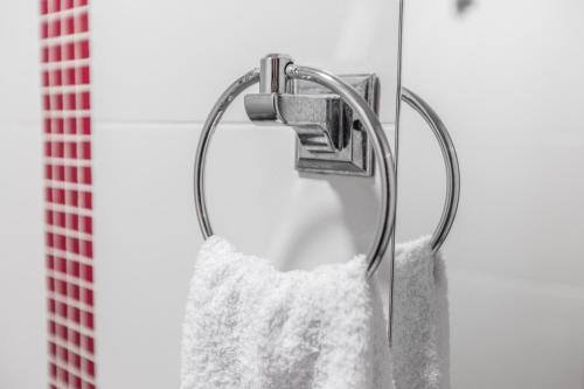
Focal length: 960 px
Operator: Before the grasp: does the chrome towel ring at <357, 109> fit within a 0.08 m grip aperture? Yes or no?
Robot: No
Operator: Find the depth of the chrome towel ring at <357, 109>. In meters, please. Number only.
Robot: 0.67
